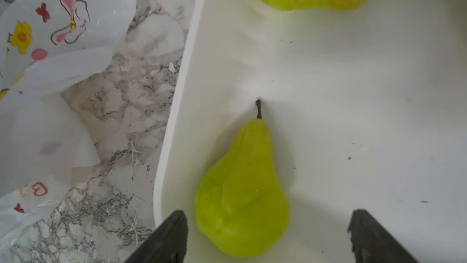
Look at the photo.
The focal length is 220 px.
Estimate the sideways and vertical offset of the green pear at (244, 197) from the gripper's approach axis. 0.014 meters left, 0.033 meters down
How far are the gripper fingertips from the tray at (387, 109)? about 0.118 meters
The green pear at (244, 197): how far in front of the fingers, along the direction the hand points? about 0.042 meters
